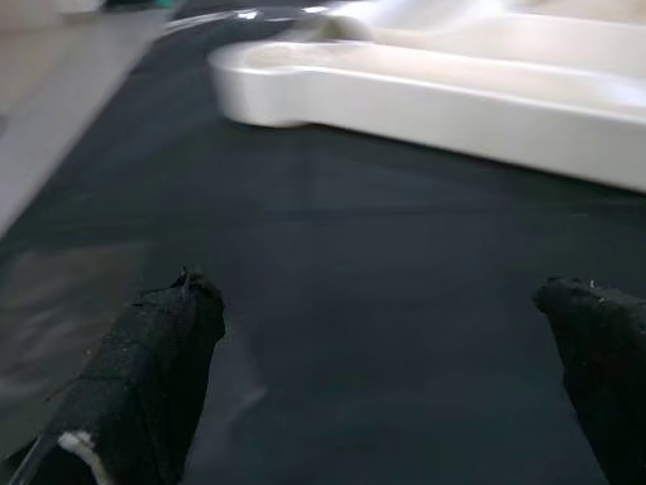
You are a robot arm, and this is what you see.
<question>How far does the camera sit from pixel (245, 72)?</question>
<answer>Roughly 31.1 cm.</answer>
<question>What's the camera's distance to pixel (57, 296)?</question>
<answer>Depth: 22.2 cm.</answer>
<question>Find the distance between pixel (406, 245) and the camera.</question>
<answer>24.2 cm, roughly.</answer>
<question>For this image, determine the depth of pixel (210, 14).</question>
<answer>Looks like 52.0 cm.</answer>
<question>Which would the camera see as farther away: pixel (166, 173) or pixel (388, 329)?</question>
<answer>My answer is pixel (166, 173).</answer>
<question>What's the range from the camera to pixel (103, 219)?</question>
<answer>26.4 cm.</answer>
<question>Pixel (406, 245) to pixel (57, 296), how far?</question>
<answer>~15.4 cm</answer>
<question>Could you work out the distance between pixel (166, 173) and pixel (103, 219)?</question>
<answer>Approximately 4.6 cm.</answer>
